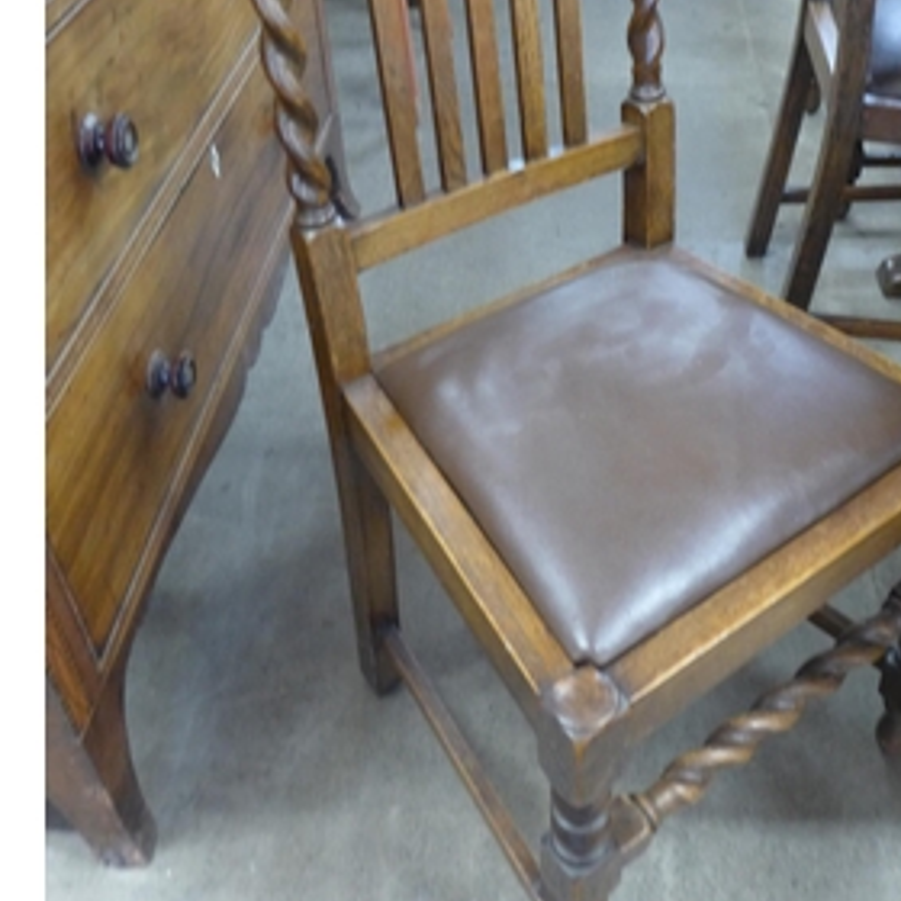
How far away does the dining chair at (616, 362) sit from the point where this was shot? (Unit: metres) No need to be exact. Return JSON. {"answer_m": 1.2}
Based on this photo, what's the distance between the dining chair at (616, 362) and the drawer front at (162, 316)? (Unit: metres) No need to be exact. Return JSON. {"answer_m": 0.5}
